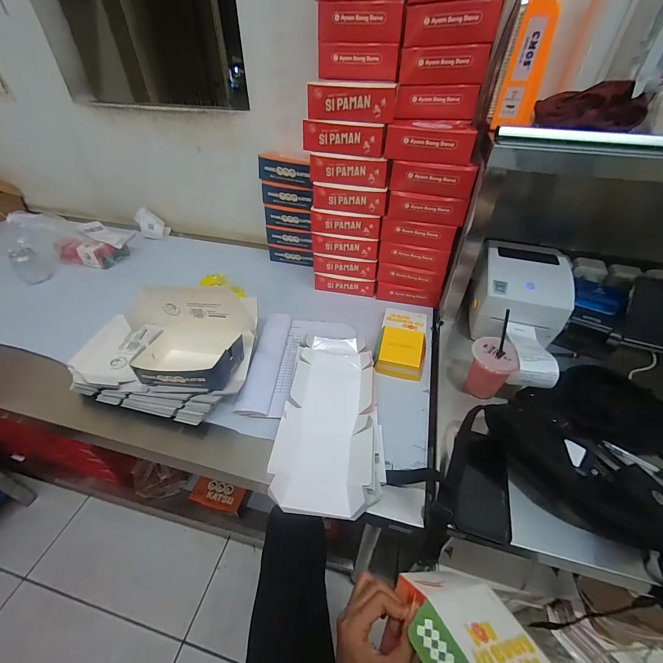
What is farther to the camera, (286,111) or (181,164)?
(181,164)

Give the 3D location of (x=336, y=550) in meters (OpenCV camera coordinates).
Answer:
(0.016, 0.659, 0.963)

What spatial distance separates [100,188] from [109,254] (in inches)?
16.56

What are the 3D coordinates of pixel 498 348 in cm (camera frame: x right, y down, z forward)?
(31.9, 3.3, 61.0)

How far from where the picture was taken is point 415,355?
698 millimetres

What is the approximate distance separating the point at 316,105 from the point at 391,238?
1.090ft

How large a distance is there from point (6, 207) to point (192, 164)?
96.1cm

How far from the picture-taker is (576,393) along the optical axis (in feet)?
2.155

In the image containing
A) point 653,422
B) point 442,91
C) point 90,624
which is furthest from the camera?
point 90,624

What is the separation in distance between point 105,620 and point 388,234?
60.49 inches

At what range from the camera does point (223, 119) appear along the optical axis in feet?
3.194

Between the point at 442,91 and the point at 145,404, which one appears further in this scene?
the point at 442,91

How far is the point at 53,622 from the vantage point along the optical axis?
105.9 centimetres

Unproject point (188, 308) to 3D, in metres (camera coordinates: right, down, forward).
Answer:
(-0.297, -0.048, 0.663)

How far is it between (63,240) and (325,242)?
0.867 metres

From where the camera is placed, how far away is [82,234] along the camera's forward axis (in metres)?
1.049

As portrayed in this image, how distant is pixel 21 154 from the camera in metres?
1.274

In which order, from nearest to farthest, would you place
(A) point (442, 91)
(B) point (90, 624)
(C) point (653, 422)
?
(C) point (653, 422)
(A) point (442, 91)
(B) point (90, 624)

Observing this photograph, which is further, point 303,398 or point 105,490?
point 105,490

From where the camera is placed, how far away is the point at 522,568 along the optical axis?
2.277 feet

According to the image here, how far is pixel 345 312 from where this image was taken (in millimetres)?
929

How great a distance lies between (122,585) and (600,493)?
1466mm

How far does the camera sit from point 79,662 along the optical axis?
1.011 m
